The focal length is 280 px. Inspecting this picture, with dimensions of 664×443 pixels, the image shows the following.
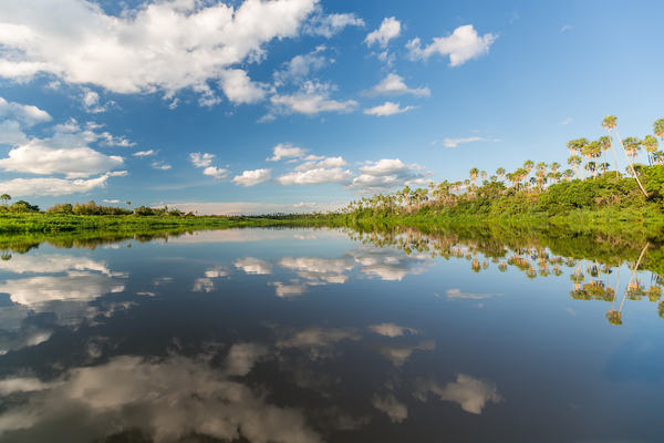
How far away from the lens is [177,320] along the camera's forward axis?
643 cm

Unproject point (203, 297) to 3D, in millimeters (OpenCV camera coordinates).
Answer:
(-3893, 2289, 8320)

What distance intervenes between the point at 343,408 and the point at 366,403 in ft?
0.99

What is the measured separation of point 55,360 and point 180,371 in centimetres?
233

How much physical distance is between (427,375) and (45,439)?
15.2 feet

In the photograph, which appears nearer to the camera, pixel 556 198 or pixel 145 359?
pixel 145 359

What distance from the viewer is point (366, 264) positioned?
14.1 meters

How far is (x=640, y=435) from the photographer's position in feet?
10.1

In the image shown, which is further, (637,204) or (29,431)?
(637,204)

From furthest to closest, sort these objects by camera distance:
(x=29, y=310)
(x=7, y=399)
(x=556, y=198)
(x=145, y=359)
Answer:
(x=556, y=198) > (x=29, y=310) > (x=145, y=359) > (x=7, y=399)

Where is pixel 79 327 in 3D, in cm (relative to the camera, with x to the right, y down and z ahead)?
(-555, 232, 605)

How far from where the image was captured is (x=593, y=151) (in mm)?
67688

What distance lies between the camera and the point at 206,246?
23000 mm

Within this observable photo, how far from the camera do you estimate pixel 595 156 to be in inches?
2776

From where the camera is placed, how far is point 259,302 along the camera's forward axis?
25.5ft

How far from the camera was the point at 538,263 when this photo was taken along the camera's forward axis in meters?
13.6

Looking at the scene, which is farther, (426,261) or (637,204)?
(637,204)

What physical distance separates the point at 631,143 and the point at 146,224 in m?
112

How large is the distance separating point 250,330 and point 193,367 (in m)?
1.55

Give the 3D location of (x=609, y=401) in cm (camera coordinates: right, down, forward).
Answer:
(361, 234, 359)

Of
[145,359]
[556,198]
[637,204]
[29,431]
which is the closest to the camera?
[29,431]

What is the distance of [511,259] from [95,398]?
16868mm

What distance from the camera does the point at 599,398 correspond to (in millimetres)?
3648
